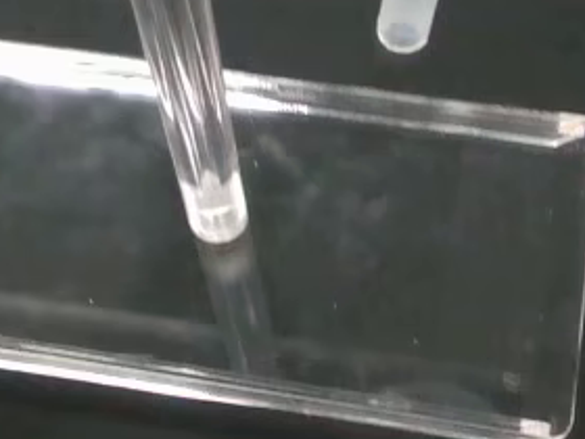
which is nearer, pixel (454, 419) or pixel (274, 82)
It's pixel (454, 419).

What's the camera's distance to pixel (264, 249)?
Roughly 0.340 meters.

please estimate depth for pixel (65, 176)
Its depth is about 0.354 meters.

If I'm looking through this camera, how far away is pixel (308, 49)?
Its depth is about 0.375 meters.

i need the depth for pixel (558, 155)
0.350 meters, roughly.

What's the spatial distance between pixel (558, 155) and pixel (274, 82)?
Straight line: 0.083 meters.

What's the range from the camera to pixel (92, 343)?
0.329 meters.

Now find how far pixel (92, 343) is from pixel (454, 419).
My estimate is 0.094 meters.

